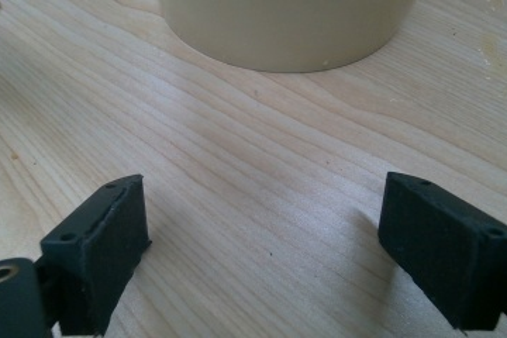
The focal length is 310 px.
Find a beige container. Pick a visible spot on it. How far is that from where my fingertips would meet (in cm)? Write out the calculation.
Where the fingertips would meet: at (261, 186), depth ≈ 11.2 cm
Beige container: at (272, 35), depth ≈ 12.4 cm
Forward = object depth - fingertip depth = 12.4 - 11.2 = 1.2 cm
Right of the fingertips ≈ 0.5 cm
Down from the fingertips ≈ -6.0 cm
Straight-line distance = √(forward² + right² + down²) = √(1.2² + 0.5² + (-6.0)²) = 6.1 cm
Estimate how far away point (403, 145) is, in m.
0.120
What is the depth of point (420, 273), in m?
0.072
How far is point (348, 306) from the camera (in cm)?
9.2
